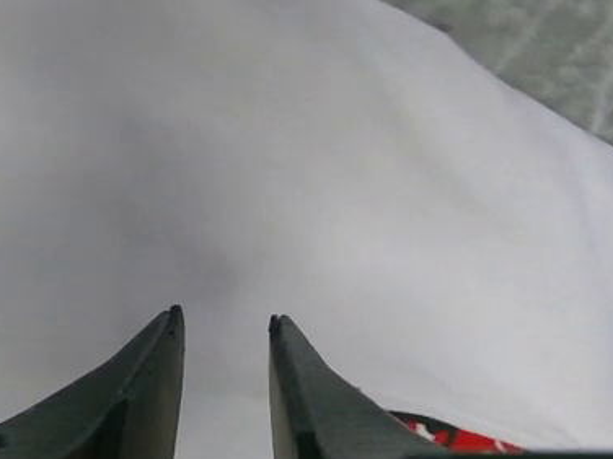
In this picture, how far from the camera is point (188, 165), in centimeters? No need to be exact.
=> 17 centimeters.
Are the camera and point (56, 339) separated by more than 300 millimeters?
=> no
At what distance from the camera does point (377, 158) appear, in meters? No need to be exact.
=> About 0.20 meters from the camera.
